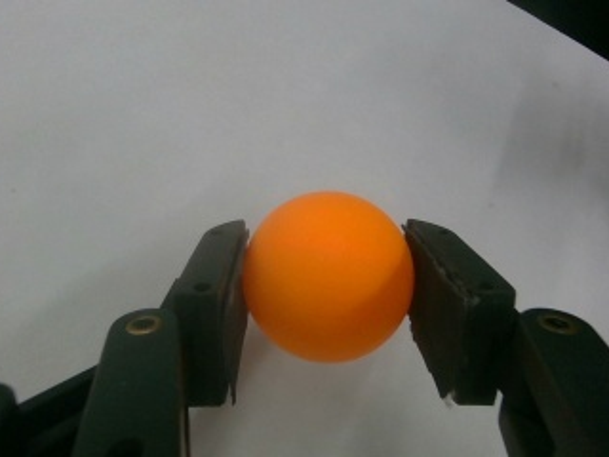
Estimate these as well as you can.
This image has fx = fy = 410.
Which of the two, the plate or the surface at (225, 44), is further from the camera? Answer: Plate not visible.
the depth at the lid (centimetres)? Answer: Lid not found.
